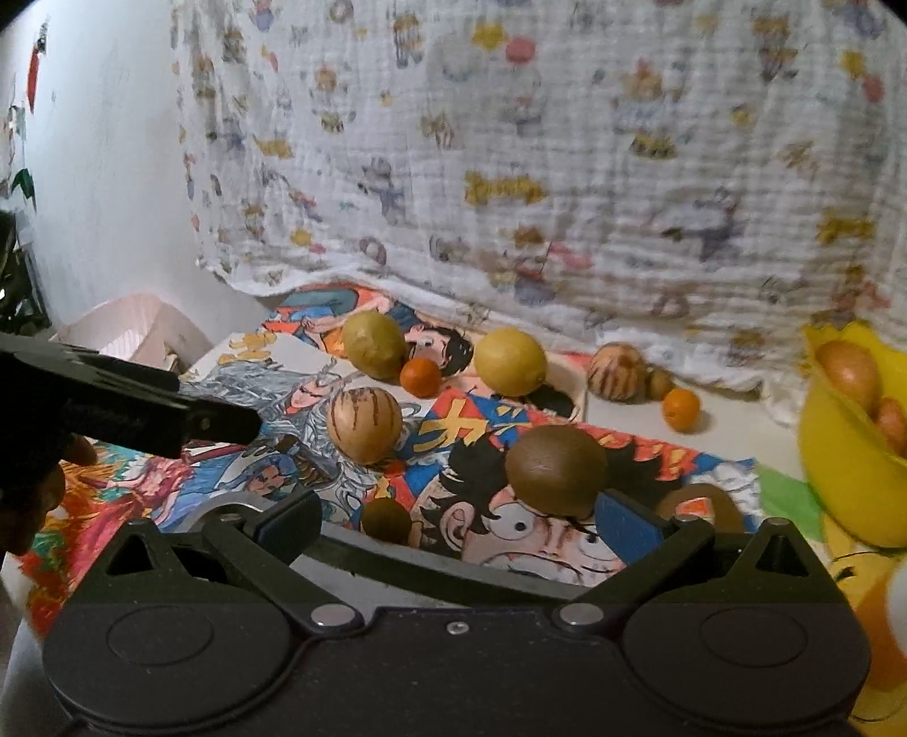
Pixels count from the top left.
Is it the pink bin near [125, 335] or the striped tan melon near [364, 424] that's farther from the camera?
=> pink bin
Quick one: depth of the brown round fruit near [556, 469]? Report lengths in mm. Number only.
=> 239
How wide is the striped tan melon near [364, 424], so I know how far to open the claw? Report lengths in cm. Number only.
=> 5.1
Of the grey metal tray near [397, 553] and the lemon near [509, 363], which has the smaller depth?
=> grey metal tray
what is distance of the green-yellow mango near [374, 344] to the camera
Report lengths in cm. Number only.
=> 35.3
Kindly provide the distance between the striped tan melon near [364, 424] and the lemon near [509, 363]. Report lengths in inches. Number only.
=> 4.9
